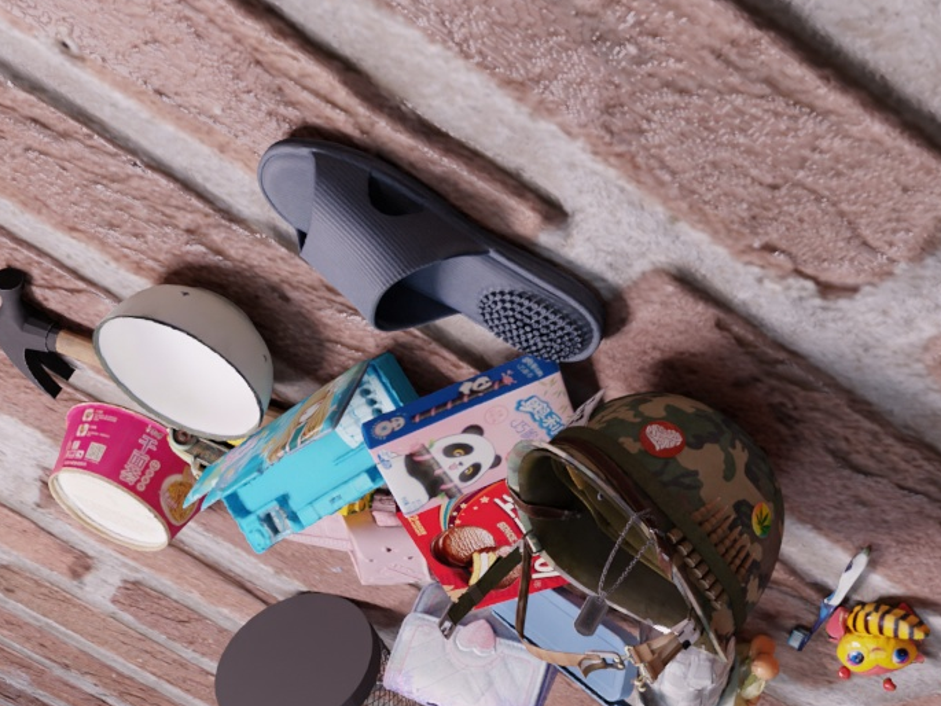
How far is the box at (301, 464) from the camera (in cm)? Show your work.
Endpoints: (186, 509), (400, 366)
Real span ~ 21.1 cm
Span in the image = sqrt((400 - 186)**2 + (509 - 366)**2) = 257 px
Focal length ~ 1260 px
Depth = focal length * real span / span in the image = 1260 * 21.1 / 257 = 103.4 cm
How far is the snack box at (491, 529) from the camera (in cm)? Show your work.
Endpoints: (401, 516), (565, 583)
Real span ~ 15.2 cm
Span in the image = sqrt((565 - 401)**2 + (583 - 516)**2) = 177 px
Depth = focal length * real span / span in the image = 1260 * 15.2 / 177 = 108.2 cm
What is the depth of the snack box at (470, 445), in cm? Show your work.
Endpoints: (381, 475), (567, 392)
Real span ~ 15.4 cm
Span in the image = sqrt((567 - 381)**2 + (475 - 392)**2) = 204 px
Depth = focal length * real span / span in the image = 1260 * 15.4 / 204 = 95.1 cm
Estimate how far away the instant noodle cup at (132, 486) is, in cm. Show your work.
Endpoints: (47, 479), (194, 479)
Real span ~ 15.3 cm
Span in the image = 194 - 47 = 147 px
Depth = focal length * real span / span in the image = 1260 * 15.3 / 147 = 131.1 cm
